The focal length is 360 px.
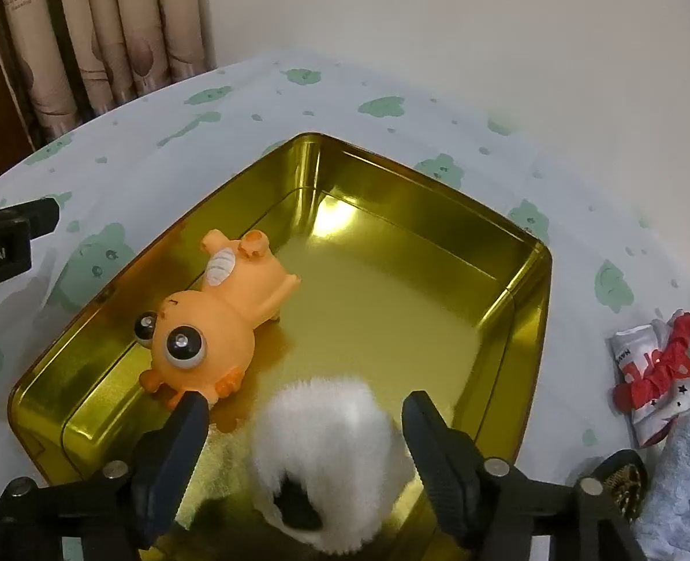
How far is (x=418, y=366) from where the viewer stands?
0.613 ft

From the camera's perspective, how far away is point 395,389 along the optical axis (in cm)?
17.8

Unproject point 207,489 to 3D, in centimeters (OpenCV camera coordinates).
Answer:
(-6.0, 9.3, 13.1)

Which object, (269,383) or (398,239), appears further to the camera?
(398,239)

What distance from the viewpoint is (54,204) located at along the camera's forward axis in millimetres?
138

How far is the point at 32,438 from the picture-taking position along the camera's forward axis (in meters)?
0.088

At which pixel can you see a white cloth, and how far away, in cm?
(395, 80), 43.5 cm

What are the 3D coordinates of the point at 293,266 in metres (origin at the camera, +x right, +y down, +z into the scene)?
(-0.032, -0.009, 0.216)

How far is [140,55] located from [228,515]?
2.525 ft

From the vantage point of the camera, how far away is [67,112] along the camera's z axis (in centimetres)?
47.6

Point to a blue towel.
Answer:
(683, 496)

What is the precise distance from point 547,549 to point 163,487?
0.190 meters

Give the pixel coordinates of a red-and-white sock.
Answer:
(663, 369)

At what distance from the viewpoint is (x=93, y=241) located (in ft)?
0.583

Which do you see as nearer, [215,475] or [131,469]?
[131,469]

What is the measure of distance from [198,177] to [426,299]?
0.625ft

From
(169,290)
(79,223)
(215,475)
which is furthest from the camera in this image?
(79,223)

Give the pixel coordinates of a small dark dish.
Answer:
[623,482]

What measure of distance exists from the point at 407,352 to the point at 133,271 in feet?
0.477

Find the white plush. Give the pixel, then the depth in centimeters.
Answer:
[328,467], 10.3 centimeters

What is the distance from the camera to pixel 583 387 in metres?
0.190

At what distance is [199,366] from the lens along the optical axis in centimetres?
12.3

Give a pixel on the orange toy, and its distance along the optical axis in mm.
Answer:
(216, 323), 132 mm
